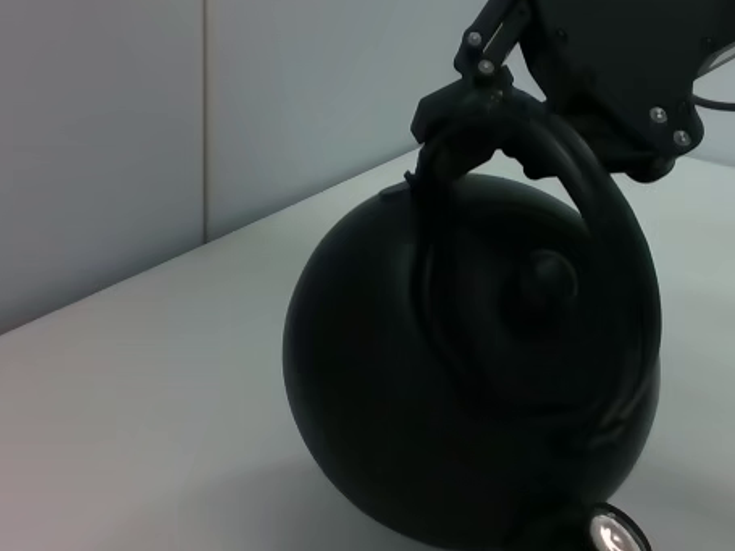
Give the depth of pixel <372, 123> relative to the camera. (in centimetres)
74.9 cm

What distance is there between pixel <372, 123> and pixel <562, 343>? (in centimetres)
48.7 cm

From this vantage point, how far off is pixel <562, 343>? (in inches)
11.2 in

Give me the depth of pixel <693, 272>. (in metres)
0.626 m

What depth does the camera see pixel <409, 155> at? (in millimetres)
804 mm

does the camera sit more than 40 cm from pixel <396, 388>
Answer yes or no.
No

